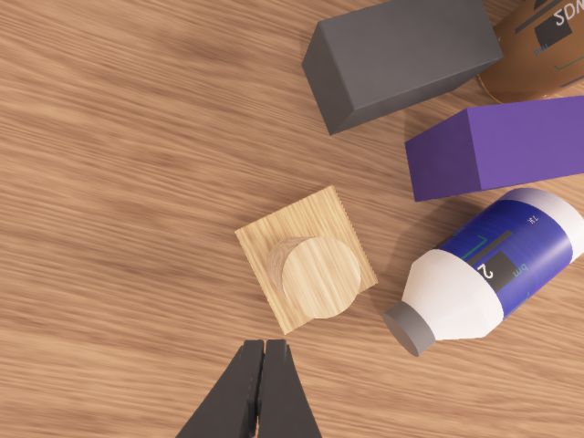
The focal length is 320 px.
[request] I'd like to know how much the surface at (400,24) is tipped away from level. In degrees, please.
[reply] 0
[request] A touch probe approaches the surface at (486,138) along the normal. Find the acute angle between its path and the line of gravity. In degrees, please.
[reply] 0
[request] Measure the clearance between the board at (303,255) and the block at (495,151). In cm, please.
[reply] 5
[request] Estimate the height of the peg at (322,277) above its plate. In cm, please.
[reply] 6
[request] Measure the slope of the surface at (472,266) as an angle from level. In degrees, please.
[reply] 38
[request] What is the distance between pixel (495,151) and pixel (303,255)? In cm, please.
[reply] 12
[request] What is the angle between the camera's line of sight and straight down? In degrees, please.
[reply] 11
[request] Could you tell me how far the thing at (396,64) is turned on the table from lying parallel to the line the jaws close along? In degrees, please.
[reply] 21
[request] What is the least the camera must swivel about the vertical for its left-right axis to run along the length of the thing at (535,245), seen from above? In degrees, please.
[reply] 33
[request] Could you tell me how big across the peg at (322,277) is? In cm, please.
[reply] 4
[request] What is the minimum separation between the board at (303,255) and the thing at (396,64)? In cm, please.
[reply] 3
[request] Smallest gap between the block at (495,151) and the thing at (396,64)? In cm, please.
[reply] 2
